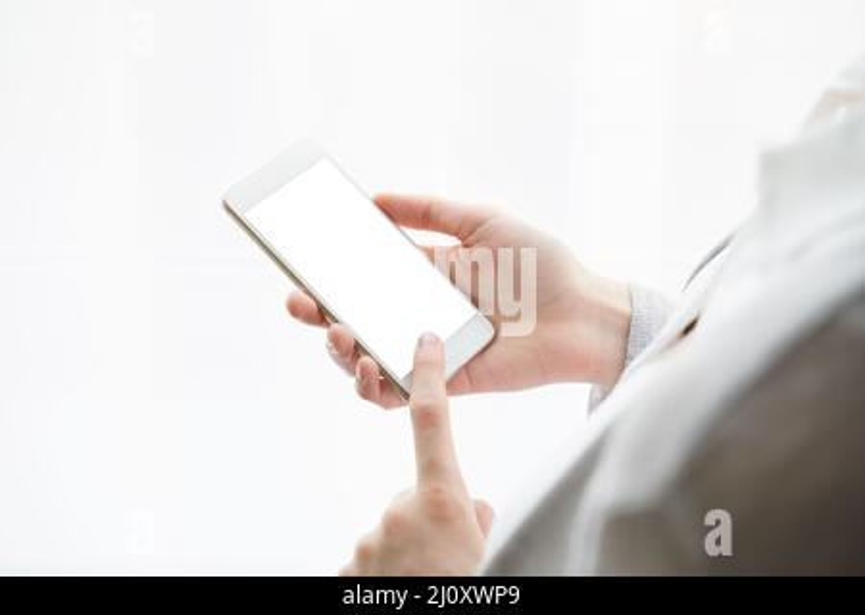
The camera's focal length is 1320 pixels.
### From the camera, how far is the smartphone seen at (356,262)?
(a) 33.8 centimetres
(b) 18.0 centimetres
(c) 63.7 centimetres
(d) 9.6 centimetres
c

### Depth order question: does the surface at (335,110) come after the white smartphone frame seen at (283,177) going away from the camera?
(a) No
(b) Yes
b

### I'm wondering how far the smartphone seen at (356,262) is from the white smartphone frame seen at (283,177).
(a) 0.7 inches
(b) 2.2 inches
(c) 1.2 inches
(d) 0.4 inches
b

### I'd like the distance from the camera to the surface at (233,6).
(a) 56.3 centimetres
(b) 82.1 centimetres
b

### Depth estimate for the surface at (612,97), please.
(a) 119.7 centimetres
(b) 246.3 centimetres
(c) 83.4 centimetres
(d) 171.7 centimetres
c

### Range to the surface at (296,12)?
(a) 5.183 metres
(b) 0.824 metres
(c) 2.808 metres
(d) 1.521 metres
b

